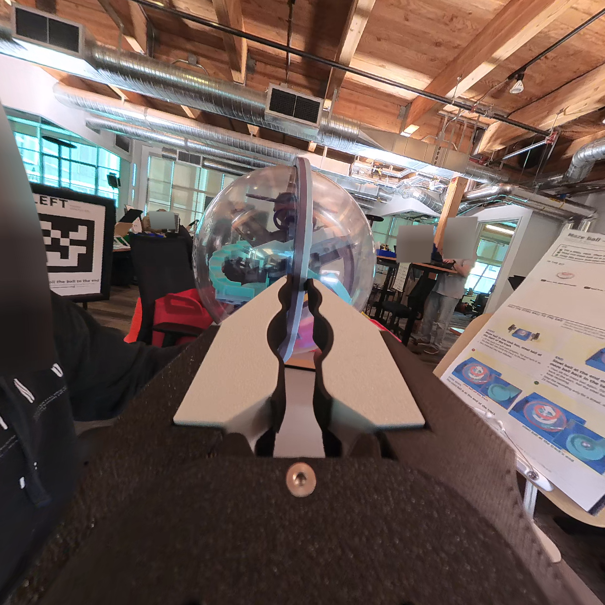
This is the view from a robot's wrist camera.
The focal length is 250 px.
Operator: Report the depth value at the spot at (x=599, y=524). Give it in centimetres.
Robot: 31.4
Operator: Which of the spot at (x=234, y=199) and the spot at (x=152, y=273) is at the greater distance from the camera?
Robot: spot at (x=152, y=273)
Operator: What is the Euclidean distance between the spot at (x=548, y=544) and the spot at (x=599, y=524), in centimetres?
Robot: 20.9
Operator: please estimate depth for the spot at (x=548, y=544)
Give it in centimetres.
Robot: 44.4
Operator: What's the camera depth reading for the spot at (x=392, y=152), in centimetres?
Robot: 351.7
